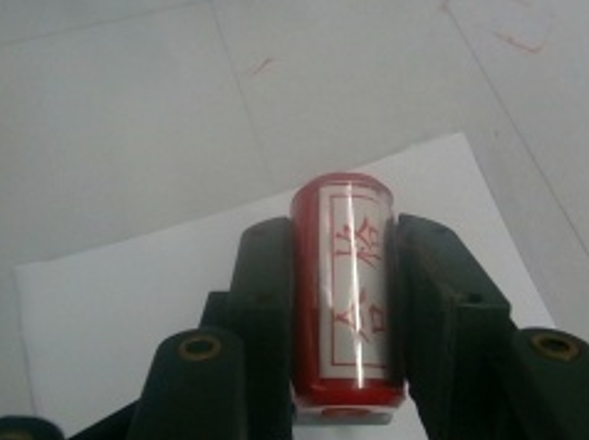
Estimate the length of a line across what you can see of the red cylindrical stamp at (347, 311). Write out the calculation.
Real span ≈ 4.3 cm
Opposite edges: (347, 174), (347, 421)
Apparent span = 421 − 174 = 247 px
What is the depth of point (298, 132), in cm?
19.4
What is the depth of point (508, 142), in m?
0.19
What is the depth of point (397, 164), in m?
0.18
